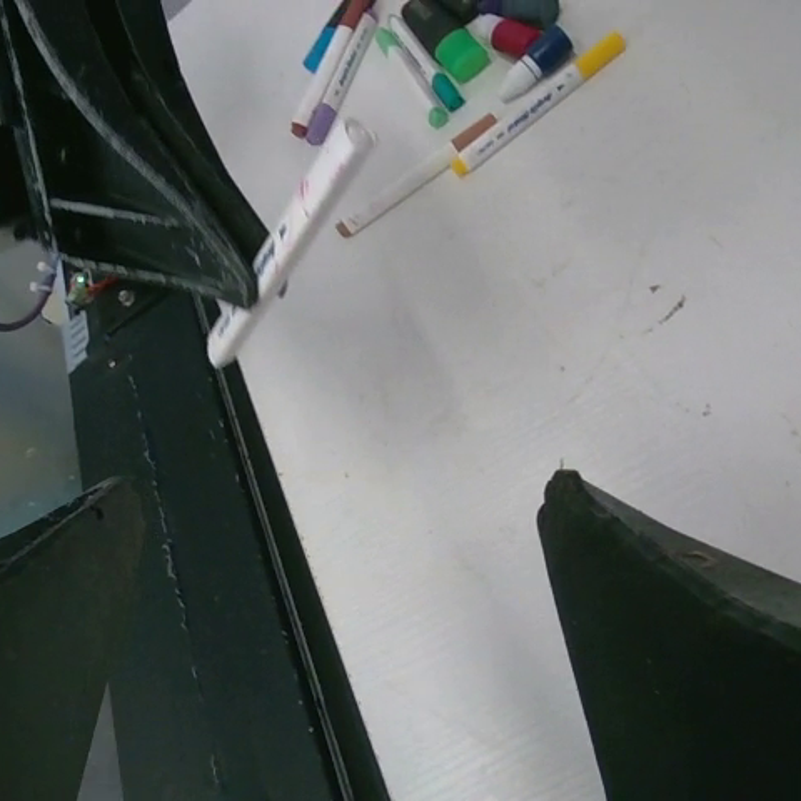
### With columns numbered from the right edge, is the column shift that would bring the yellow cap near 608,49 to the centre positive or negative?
positive

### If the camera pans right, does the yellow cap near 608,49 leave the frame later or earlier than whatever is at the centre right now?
later

